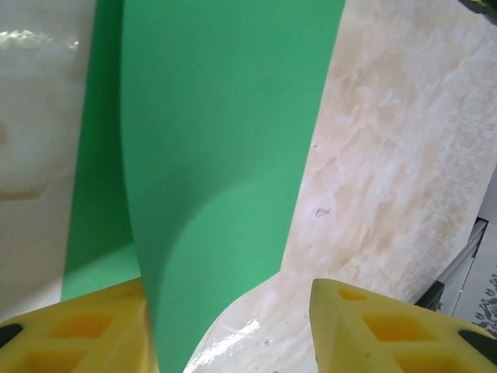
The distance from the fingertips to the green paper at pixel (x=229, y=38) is three inches.
